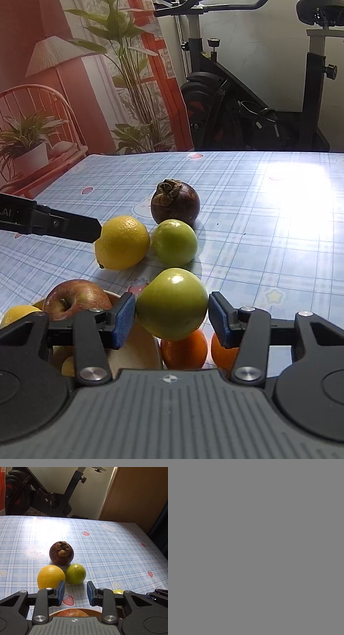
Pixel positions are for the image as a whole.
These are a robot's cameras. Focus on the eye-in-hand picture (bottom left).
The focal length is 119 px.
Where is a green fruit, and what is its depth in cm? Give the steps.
Pixel: (76, 572)
Opposite edges: (73, 584), (78, 563)
Apparent size = sqrt((78 - 73)^2 + (584 - 563)^2) = 22 px
Physical size ≈ 4.6 cm
Depth = focal length * physical size / apparent size = 119 * 4.6 / 22 = 24.9 cm
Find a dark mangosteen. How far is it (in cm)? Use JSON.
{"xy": [61, 553], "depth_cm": 26.0}
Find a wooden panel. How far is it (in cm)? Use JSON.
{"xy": [141, 487], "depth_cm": 46.5}
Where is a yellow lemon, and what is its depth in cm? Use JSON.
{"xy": [50, 576], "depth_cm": 21.4}
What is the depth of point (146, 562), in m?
0.387
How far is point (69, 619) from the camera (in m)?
0.059
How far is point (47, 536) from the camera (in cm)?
37.0
